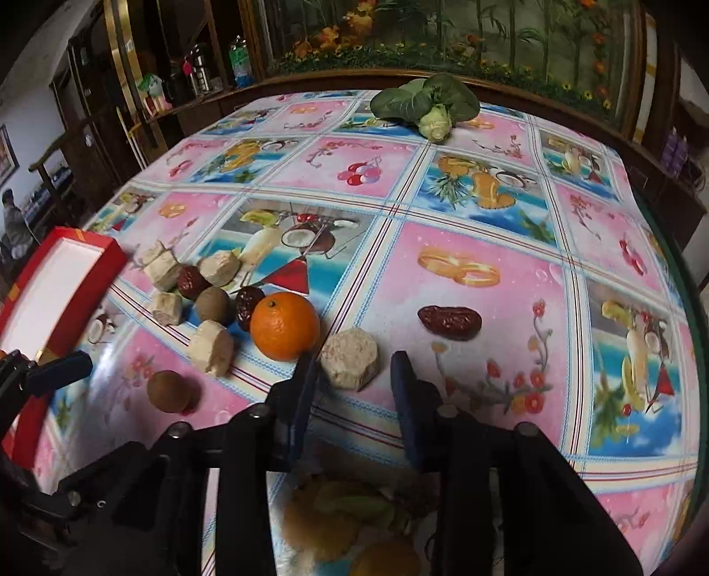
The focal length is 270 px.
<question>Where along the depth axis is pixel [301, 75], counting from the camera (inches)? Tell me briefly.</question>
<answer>Pixel [301, 75] appears at a camera distance of 37.5 in.</answer>
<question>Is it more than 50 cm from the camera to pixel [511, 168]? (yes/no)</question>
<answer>No.</answer>
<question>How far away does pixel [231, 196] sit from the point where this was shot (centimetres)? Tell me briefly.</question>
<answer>The distance between the lens and pixel [231, 196] is 23.6 cm.</answer>
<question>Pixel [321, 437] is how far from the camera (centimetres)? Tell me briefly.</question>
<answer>From the viewpoint of this photo, pixel [321, 437] is 10.8 cm away.</answer>
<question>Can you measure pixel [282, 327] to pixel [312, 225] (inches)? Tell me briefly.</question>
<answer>Straight-line distance, pixel [282, 327] to pixel [312, 225]: 4.0 in.</answer>
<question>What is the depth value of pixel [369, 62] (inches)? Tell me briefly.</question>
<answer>The distance between the lens and pixel [369, 62] is 34.3 in.</answer>
